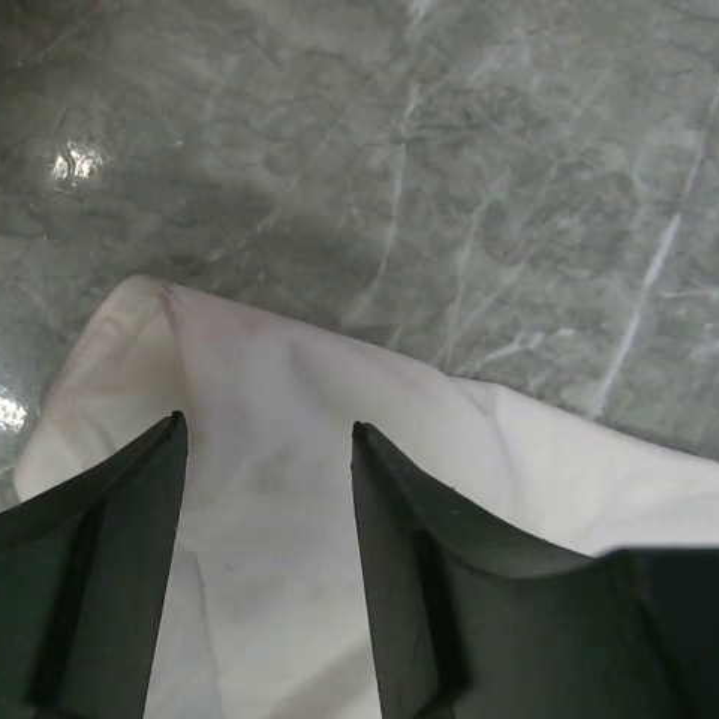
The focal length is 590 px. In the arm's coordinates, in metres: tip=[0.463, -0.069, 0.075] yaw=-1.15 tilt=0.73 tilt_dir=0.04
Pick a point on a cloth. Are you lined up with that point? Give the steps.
Cloth: at (265, 640)
Where the gripper would land if lowered vertically: (228, 387)
Error right in the image ≈ 0.016 m
Error up in the image ≈ -0.109 m
Image right, in the arm's axes = (cos(yaw), sin(yaw)) = (cos(-1.15), sin(-1.15)) = (0.408, -0.913)
Image up, in the arm's axes = (-sin(yaw), cos(yaw)) = (0.913, 0.408)
Move = error right × image right + error up × image up = 0.016 × (0.408, -0.913) + (-0.109) × (0.913, 0.408) = (-0.093, -0.059) m
Target = tip + move = (0.463, -0.069) + (-0.093, -0.059) = (0.370, -0.128) m
Length of the move = √((-0.093)² + (-0.059)²) = 0.110 m
Lined up (within 0.02 m)? 0.110 ≥ 0.02, so no
